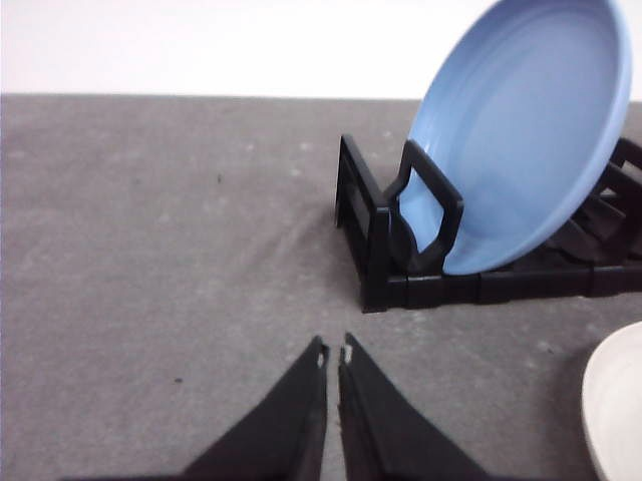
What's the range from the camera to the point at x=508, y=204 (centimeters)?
29.7 cm
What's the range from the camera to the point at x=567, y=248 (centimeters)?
34.2 cm
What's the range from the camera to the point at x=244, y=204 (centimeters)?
41.4 cm
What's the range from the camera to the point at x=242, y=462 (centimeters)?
7.1 cm
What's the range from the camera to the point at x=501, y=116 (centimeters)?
32.6 cm
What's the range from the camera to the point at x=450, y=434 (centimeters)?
23.0 cm
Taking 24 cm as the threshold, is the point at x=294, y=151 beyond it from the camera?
yes
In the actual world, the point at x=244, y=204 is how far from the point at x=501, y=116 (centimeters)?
22.6 cm
